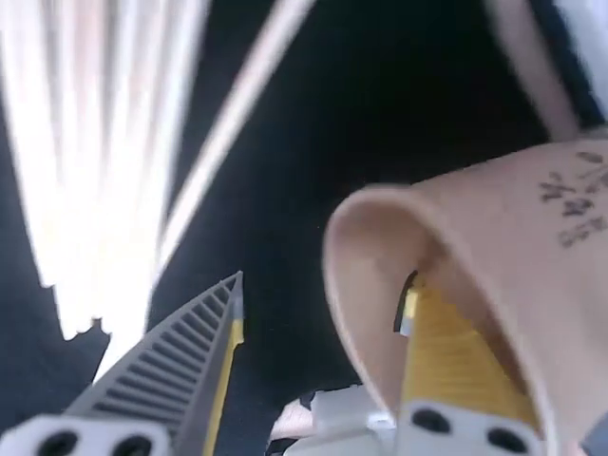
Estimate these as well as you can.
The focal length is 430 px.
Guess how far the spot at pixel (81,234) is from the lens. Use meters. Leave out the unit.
0.151
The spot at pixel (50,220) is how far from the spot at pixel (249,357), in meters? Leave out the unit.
0.094
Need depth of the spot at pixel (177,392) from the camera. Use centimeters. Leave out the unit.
8.7
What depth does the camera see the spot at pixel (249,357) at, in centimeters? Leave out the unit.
18.5
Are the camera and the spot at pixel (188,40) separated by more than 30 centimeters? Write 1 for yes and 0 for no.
0
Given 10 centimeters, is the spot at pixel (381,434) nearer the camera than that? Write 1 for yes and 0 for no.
0
